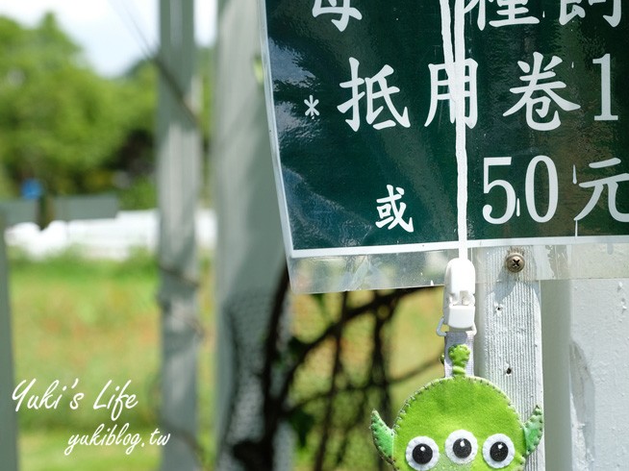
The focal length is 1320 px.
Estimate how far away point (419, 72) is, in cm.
73.1
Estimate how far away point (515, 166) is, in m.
0.739
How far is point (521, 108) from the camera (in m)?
0.740
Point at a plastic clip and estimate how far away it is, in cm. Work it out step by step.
Location: (459, 297)
Edge pixels: (457, 330), (461, 259)
Apparent size = √((461 - 457)² + (330 - 259)²) = 71 px
Physical size ≈ 3.8 cm
Depth = focal length × physical size / apparent size = 1320 × 3.8 / 71 = 70.6 cm
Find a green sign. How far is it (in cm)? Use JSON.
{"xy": [509, 87], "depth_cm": 73.9}
